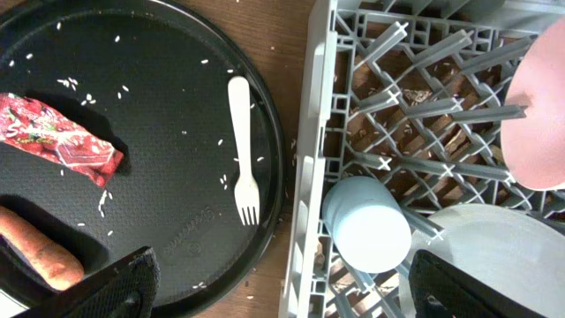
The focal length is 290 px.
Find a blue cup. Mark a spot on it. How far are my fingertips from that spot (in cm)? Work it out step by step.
Where the fingertips would meet: at (279, 263), depth ≈ 9.5 cm
Blue cup: at (366, 224), depth ≈ 22.0 cm
Ahead = object depth − fingertip depth = 22.0 − 9.5 = 12.5 cm
Right of the fingertips ≈ 6.7 cm
Down from the fingertips ≈ 1.6 cm
Total distance = √(ahead² + right² + down²) = √(12.5² + 6.7² + 1.6²) = 14.3 cm
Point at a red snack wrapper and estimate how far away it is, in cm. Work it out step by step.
Position in the image: (61, 140)
Opposite edges: (46, 159), (65, 117)
Span in pixels = √((65 − 46)² + (159 − 117)²) = 46 px
True span ≈ 5.0 cm
Depth = focal length × true span / span in pixels = 290 × 5.0 / 46 = 31.5 cm
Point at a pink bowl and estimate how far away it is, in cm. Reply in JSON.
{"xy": [538, 115], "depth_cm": 22.4}
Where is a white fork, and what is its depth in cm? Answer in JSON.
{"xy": [243, 151], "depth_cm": 30.7}
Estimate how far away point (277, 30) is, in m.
0.311
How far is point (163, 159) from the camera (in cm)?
31.4
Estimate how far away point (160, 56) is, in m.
0.306
